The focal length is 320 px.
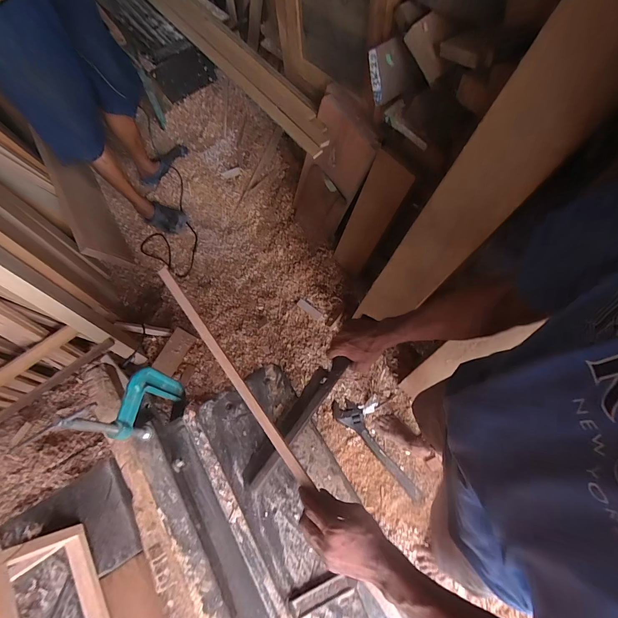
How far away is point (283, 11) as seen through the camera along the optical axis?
1012 mm

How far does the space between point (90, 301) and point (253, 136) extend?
3.526 feet

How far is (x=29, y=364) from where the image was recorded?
1.238m

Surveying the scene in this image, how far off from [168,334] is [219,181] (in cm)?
79.9

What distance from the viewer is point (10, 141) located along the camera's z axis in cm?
133.6

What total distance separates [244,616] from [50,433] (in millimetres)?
1160

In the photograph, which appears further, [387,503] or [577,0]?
[387,503]

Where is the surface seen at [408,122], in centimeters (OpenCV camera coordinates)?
(25.3, -47.2, 81.4)

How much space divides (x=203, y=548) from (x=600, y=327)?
0.626m

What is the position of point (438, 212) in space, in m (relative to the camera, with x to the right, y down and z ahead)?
(0.288, -0.215, 0.715)

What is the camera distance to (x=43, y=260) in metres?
1.052

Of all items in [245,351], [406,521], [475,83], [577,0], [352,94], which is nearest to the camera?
[577,0]

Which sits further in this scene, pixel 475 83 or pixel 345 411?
pixel 345 411

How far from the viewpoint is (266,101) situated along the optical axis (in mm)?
1087

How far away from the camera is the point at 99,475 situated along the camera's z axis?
0.601 meters

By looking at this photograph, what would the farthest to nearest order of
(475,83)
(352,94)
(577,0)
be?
(352,94), (475,83), (577,0)

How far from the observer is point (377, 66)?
754 mm

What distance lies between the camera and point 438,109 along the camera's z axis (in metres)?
0.787

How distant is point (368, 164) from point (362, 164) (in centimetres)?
2.5

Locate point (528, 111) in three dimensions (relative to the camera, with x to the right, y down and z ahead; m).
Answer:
(0.333, -0.300, 0.488)

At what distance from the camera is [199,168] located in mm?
1628

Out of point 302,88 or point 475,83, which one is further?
point 302,88

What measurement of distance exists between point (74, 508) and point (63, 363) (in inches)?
39.26
